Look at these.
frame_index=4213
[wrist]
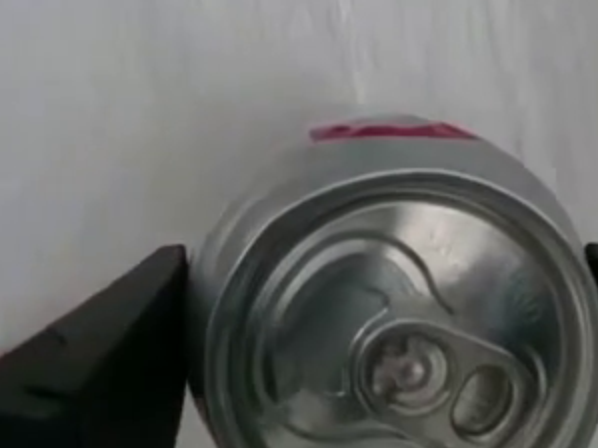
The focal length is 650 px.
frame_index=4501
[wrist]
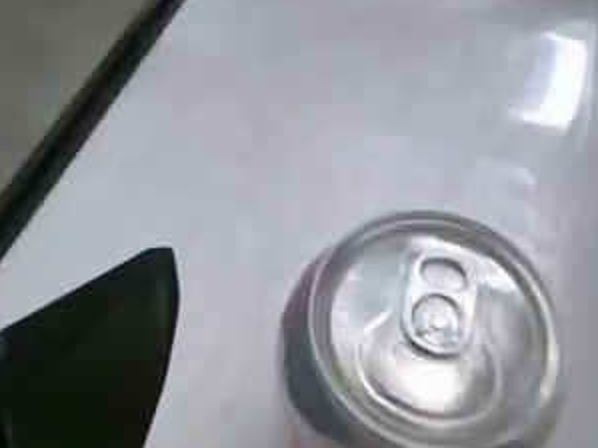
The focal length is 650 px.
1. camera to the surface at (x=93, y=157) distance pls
12.4 in
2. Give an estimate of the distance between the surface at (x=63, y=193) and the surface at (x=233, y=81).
4.1 in
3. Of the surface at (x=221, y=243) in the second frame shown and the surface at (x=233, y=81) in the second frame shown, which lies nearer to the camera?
The surface at (x=221, y=243) in the second frame shown
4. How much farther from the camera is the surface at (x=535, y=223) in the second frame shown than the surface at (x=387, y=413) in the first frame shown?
8.4 in
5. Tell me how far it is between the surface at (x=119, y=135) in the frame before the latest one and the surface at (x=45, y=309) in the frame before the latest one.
2.4 in
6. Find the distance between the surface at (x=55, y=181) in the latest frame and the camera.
12.1 in
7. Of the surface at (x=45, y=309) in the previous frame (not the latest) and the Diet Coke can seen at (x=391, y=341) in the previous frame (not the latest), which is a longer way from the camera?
The surface at (x=45, y=309) in the previous frame (not the latest)
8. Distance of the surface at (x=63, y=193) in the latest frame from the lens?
12.0 in
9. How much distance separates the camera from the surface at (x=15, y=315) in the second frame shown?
10.8 in
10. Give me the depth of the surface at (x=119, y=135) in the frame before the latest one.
8.1 in
